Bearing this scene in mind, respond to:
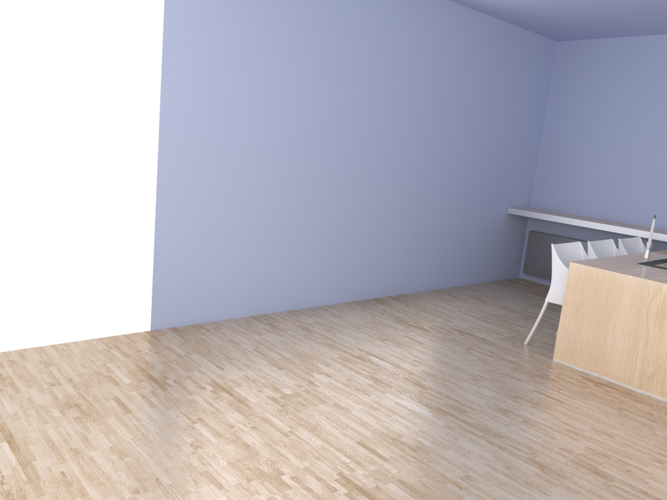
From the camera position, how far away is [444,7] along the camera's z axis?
201 inches

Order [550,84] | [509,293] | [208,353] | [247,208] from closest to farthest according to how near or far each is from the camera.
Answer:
1. [208,353]
2. [247,208]
3. [509,293]
4. [550,84]

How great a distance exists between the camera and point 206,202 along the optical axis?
397cm

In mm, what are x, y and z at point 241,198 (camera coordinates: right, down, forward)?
(-658, -367, 4151)

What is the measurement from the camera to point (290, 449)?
2581 millimetres

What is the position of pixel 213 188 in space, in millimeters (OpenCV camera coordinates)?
(-829, -424, 3983)

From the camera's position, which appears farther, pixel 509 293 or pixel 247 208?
pixel 509 293

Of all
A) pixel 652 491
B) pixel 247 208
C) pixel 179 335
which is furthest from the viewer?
pixel 247 208

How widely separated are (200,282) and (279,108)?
1.37 meters

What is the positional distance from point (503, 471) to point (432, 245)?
328cm

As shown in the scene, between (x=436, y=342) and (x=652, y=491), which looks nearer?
(x=652, y=491)

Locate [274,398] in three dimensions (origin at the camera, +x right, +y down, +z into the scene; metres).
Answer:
(-0.31, 0.79, 3.07)

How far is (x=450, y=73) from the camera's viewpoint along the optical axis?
17.5 feet

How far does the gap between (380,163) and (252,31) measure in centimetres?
161

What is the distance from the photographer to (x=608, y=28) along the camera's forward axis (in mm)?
5588

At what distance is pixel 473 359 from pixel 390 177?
186 cm

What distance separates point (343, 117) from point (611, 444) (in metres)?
2.97

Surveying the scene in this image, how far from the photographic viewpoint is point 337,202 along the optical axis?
4757 millimetres

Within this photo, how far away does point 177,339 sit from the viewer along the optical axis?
3780mm

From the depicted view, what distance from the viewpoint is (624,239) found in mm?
5202

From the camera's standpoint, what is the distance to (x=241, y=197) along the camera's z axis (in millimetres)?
4146

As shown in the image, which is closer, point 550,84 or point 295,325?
point 295,325

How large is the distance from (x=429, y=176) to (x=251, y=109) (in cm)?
205
